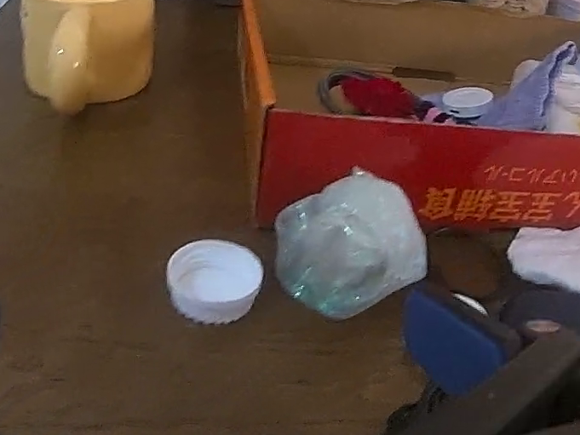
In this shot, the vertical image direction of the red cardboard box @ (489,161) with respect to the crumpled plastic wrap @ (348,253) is up.
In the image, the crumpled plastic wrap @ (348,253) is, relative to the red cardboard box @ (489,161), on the left.
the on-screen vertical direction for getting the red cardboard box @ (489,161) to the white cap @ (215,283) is down
